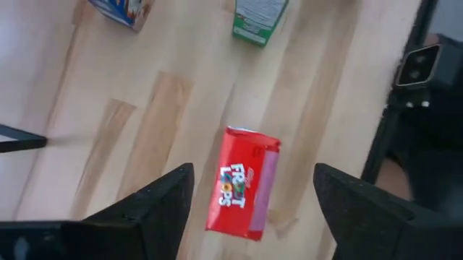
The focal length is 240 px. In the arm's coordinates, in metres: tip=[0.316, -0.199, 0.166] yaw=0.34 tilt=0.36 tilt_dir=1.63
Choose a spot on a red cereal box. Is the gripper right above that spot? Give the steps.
Red cereal box: pixel (249, 151)
Where the gripper would land: (241, 160)
Gap right in the picture: about 0.005 m
Gap up in the picture: about 0.007 m
Picture right, in the arm's axes = (cos(yaw), sin(yaw)) = (cos(0.34), sin(0.34)) = (0.943, 0.333)
Picture up, in the arm's axes = (-sin(yaw), cos(yaw)) = (-0.333, 0.943)
Move = gap right * picture right + gap up * picture up = 0.005 * (0.943, 0.333) + 0.007 * (-0.333, 0.943) = (0.002, 0.008) m
New position = tip + move = (0.316, -0.199) + (0.002, 0.008) = (0.318, -0.191) m
Length of the move = sqrt(0.002^2 + 0.008^2) = 0.008 m
Lined up (within 0.02 m)? 0.008 < 0.02, so yes
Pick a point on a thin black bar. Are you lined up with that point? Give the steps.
Thin black bar: pixel (30, 141)
Where the gripper would land: (241, 160)
Gap right in the picture: about -0.209 m
Gap up in the picture: about 0.010 m
Picture right, in the arm's axes = (cos(yaw), sin(yaw)) = (cos(0.34), sin(0.34)) = (0.943, 0.333)
Picture up, in the arm's axes = (-sin(yaw), cos(yaw)) = (-0.333, 0.943)
Move = gap right * picture right + gap up * picture up = -0.209 * (0.943, 0.333) + 0.010 * (-0.333, 0.943) = (-0.200, -0.060) m
New position = tip + move = (0.316, -0.199) + (-0.200, -0.060) = (0.116, -0.259) m
Length of the move = sqrt((-0.200)^2 + (-0.060)^2) = 0.209 m
Lined up (within 0.02 m)? 0.209 >= 0.02, so no
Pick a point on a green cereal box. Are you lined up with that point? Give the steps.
Green cereal box: pixel (257, 13)
Where the gripper would land: (241, 160)
Gap right in the picture: about 0.020 m
Gap up in the picture: about 0.122 m
Picture right, in the arm's axes = (cos(yaw), sin(yaw)) = (cos(0.34), sin(0.34)) = (0.943, 0.333)
Picture up, in the arm's axes = (-sin(yaw), cos(yaw)) = (-0.333, 0.943)
Move = gap right * picture right + gap up * picture up = 0.020 * (0.943, 0.333) + 0.122 * (-0.333, 0.943) = (-0.022, 0.122) m
New position = tip + move = (0.316, -0.199) + (-0.022, 0.122) = (0.294, -0.077) m
Length of the move = sqrt((-0.022)^2 + 0.122^2) = 0.124 m
Lined up (within 0.02 m)? 0.124 >= 0.02, so no
